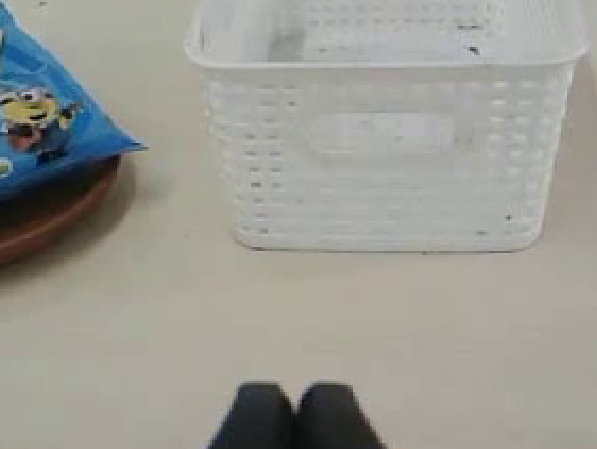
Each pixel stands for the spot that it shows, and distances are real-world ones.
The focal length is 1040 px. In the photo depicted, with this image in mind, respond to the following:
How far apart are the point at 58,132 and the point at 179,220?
6.4 centimetres

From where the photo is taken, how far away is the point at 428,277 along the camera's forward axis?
416 millimetres

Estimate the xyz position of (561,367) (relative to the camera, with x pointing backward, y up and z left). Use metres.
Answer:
(-0.375, -0.050, -0.093)

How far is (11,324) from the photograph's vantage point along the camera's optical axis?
405 millimetres

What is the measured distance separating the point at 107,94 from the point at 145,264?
0.491 feet

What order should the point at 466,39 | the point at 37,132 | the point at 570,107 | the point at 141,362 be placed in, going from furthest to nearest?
the point at 466,39 → the point at 570,107 → the point at 37,132 → the point at 141,362

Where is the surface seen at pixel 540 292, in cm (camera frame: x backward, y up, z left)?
(-40.6, -2.6, -9.3)

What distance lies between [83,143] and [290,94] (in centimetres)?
11.0

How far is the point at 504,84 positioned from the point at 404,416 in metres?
0.121

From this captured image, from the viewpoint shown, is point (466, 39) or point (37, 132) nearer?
point (37, 132)

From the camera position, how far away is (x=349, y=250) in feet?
1.406

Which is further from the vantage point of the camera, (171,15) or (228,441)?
(171,15)

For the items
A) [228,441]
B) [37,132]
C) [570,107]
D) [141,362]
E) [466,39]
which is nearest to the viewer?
[228,441]

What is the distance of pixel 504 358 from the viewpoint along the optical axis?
37.9cm

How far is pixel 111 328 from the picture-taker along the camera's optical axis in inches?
15.75

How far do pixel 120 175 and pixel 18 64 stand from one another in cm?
7.0

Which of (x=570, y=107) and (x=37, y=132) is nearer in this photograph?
(x=37, y=132)

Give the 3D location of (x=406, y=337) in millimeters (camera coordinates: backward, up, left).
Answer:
(-390, -42, -40)

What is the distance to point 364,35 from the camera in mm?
583

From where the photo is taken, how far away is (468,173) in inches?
15.70

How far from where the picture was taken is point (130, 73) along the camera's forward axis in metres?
0.567

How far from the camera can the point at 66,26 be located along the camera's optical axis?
2.026ft

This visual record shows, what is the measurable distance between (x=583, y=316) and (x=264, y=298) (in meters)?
0.120
